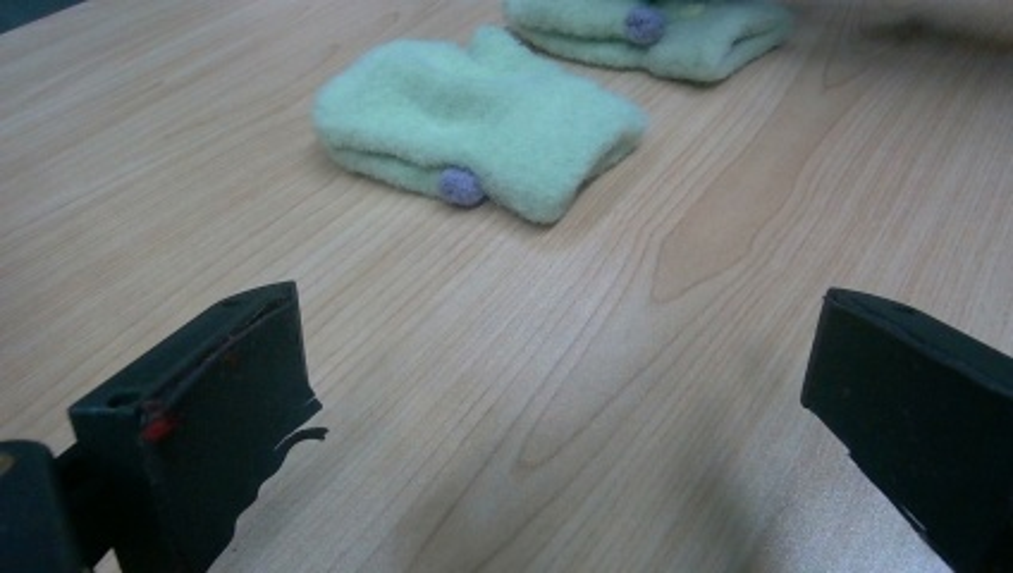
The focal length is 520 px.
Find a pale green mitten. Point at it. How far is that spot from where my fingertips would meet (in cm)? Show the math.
Where the fingertips would meet: pixel (550, 321), depth ≈ 11.4 cm
Pale green mitten: pixel (469, 125), depth ≈ 18.0 cm
Ahead = object depth - fingertip depth = 18.0 - 11.4 = 6.6 cm
Right of the fingertips ≈ -2.2 cm
Down from the fingertips ≈ -6.3 cm
Total distance = √(ahead² + right² + down²) = √(6.6² + (-2.2)² + (-6.3)²) = 9.4 cm
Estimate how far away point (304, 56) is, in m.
0.27
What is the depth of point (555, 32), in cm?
23.1
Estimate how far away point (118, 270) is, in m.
0.18
